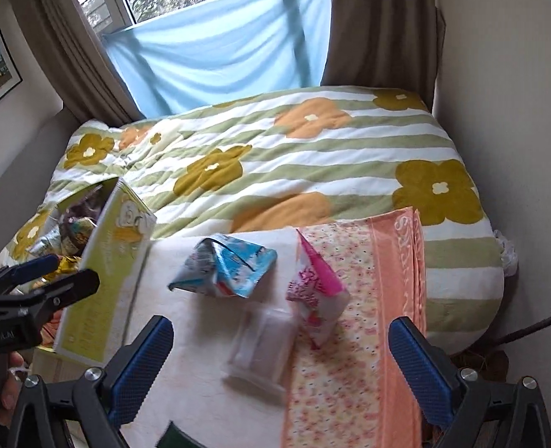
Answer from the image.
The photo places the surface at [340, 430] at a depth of 20.6 centimetres.
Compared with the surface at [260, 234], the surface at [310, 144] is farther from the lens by 40.6 centimetres.
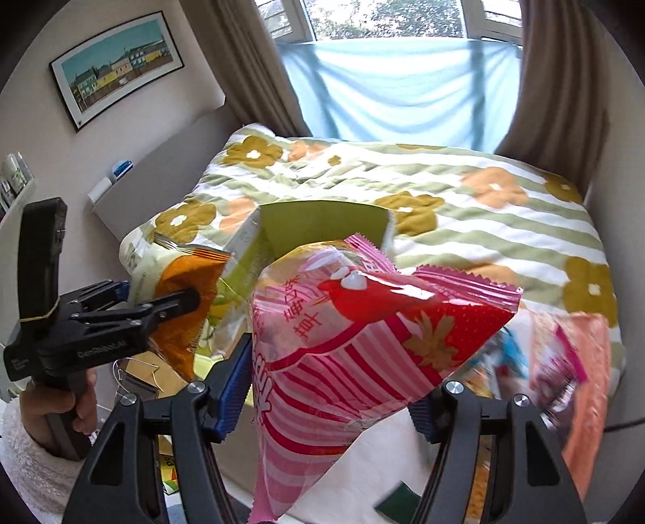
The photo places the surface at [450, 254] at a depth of 60.5 centimetres.
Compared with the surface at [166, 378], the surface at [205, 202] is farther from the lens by 19.7 centimetres.
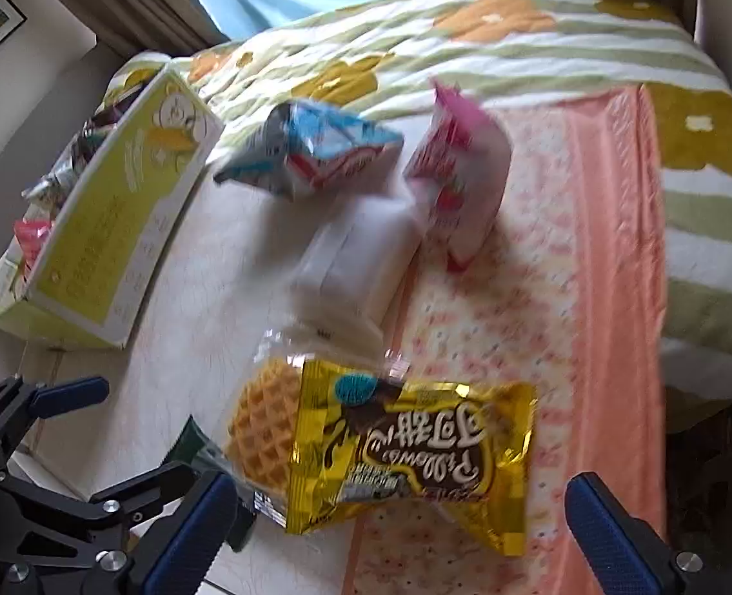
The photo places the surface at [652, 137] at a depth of 19.1 centimetres.
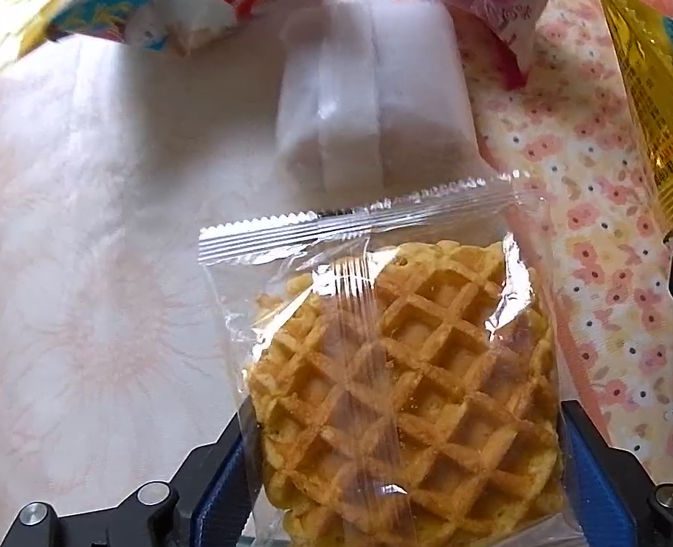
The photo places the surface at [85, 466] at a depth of 14.1 centimetres.
